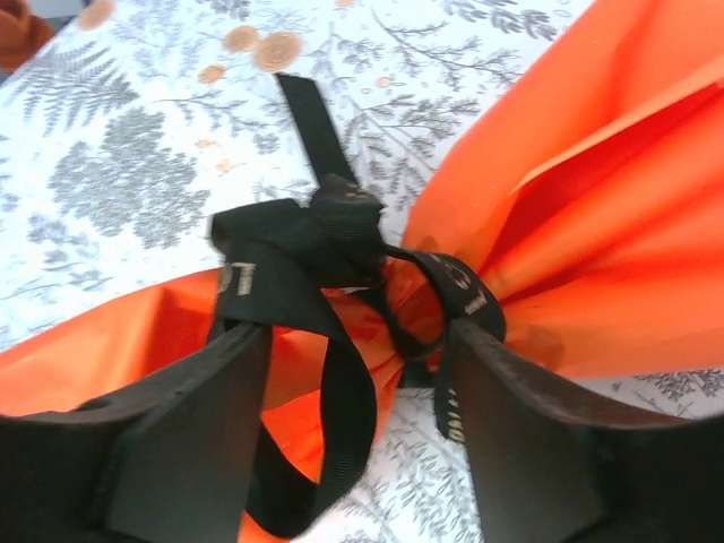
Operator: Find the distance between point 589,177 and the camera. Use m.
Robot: 0.168 meters.
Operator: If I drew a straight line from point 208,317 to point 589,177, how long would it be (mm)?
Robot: 155 millimeters.
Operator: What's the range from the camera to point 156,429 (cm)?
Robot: 6.8 centimeters.
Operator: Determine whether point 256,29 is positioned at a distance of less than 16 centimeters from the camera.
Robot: No.
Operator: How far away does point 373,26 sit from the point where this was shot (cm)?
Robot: 32.6 centimeters.
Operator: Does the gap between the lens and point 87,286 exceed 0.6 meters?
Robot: No.
